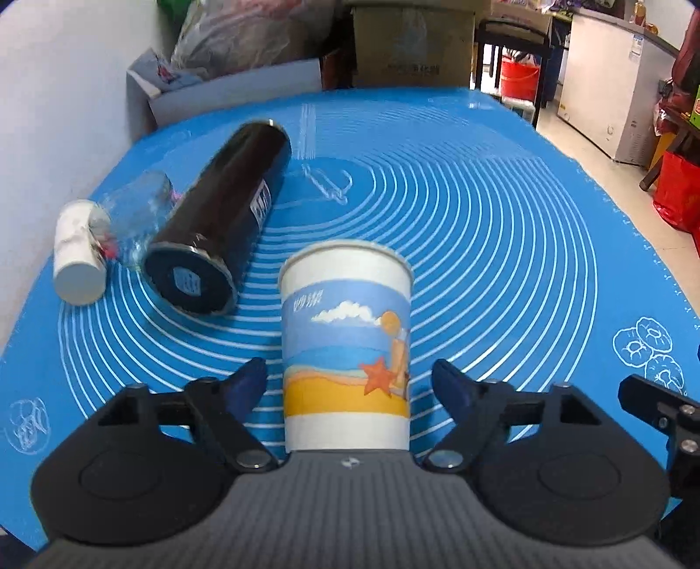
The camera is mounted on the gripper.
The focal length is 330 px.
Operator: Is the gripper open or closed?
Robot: The gripper is open.
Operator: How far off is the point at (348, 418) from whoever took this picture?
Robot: 10.8 cm.
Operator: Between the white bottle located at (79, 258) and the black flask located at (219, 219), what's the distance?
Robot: 14.4 cm.
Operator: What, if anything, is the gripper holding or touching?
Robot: The gripper does not appear to be holding anything.
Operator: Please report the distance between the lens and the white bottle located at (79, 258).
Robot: 19.9 cm.
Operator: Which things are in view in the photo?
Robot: In view are a cup with a beach design, a black cylindrical container, a white cylindrical object, a clear plastic item, a blue patterned table covering, a cardboard box, plastic bags, a red bucket and a black gripper.
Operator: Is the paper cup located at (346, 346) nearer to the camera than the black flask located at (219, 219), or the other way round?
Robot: The paper cup.
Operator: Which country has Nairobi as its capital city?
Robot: Nairobi is the capital city of Kenya.
